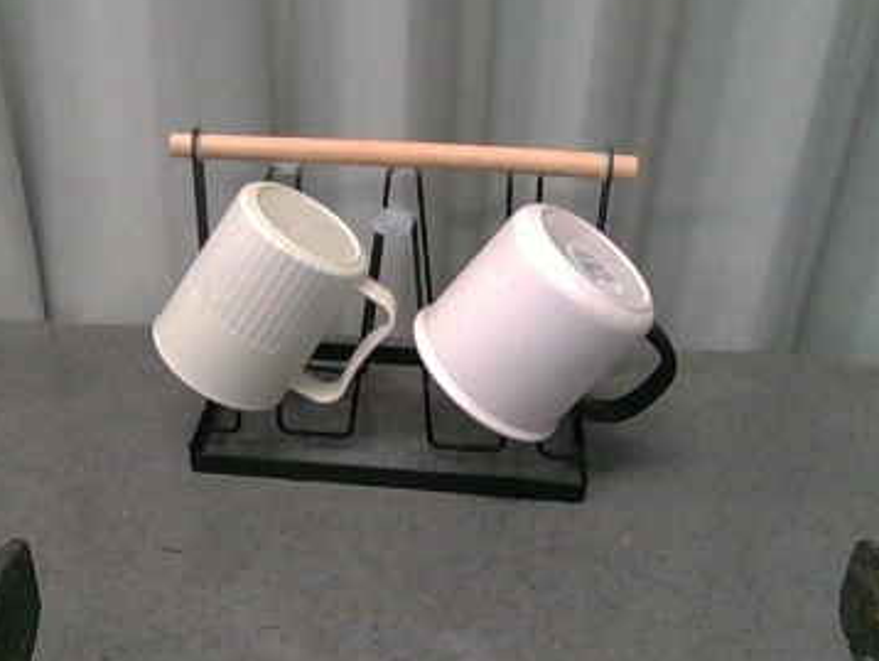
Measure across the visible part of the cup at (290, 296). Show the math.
True span ≈ 11.3 cm
Edge pixels: (221, 401), (341, 221)
Apparent span = √((341 − 221)² + (401 − 221)²) = 216 px
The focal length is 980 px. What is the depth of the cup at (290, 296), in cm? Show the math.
Distance = focal length × true span / apparent span = 980 × 11.3 / 216 = 51.3 cm
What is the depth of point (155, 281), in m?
0.696
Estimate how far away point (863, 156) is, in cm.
64.8
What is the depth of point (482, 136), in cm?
66.4
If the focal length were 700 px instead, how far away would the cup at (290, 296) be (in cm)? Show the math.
Distance = focal length × true span / apparent span = 700 × 11.3 / 216 = 36.6 cm
